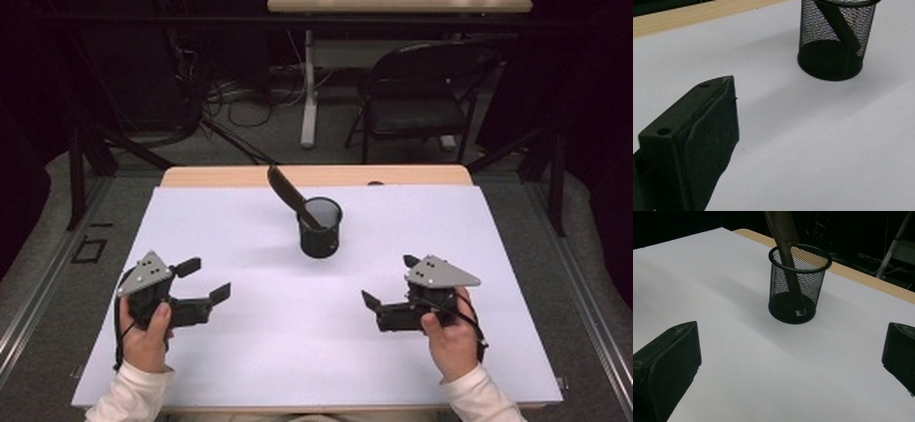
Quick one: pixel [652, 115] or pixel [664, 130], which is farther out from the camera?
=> pixel [652, 115]
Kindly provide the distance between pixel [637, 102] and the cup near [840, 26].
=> 8.5 inches
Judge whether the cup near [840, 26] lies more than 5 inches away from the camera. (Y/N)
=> Y
